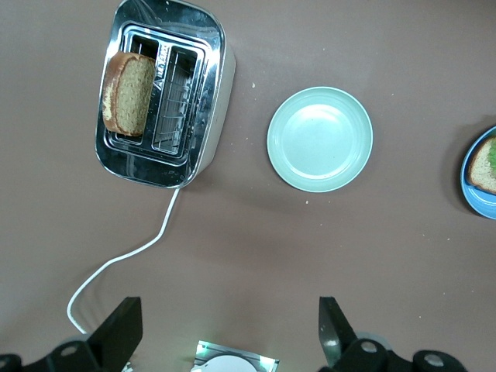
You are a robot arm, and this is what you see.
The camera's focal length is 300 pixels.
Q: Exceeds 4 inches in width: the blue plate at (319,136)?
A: yep
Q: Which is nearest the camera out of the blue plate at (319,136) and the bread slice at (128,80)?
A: bread slice
